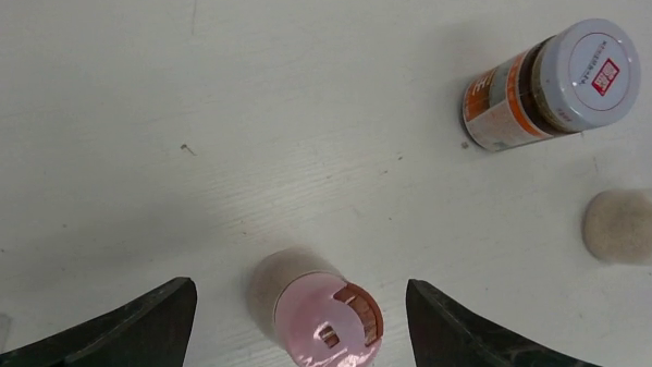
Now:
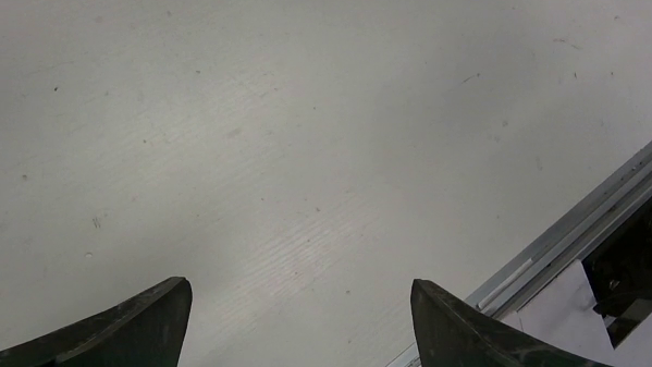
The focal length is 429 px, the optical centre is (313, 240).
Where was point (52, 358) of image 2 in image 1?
on the gripper
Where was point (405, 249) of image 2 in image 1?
out of view
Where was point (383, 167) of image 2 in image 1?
out of view
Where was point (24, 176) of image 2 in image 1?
out of view
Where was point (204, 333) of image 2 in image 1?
out of view
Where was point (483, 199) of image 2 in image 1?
out of view
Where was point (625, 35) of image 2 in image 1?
out of view
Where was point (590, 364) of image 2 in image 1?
on the gripper
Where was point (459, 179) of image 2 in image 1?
out of view
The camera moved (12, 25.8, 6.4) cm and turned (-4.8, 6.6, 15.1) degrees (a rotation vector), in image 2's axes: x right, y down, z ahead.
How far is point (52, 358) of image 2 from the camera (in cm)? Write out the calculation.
Same point in image 1: it moves with the camera, so can't triangulate
Depth by eye: about 7.9 cm
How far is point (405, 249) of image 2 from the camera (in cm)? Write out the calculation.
Same point in image 1: out of view, so can't triangulate
Depth by eye: about 33.7 cm
